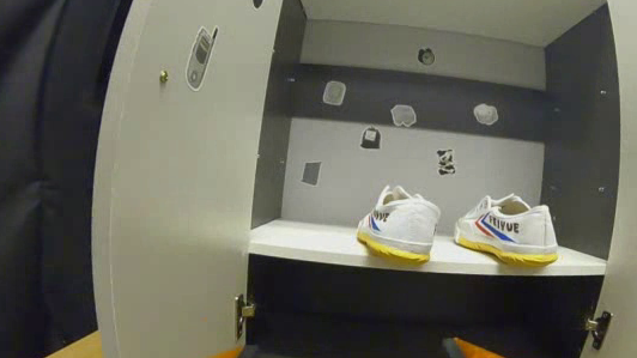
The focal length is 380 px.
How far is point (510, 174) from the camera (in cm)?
69.8
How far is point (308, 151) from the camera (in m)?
0.733
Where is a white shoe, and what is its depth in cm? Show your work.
Position in the image: (395, 230)
Edges: (368, 214), (434, 233)
Span in the image = sqrt((434 - 368)^2 + (233 - 214)^2) = 69 px
Actual span ≈ 7.7 cm
Distance = focal length * actual span / span in the image = 380 * 7.7 / 69 = 42.4 cm
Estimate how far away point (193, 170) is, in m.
0.272
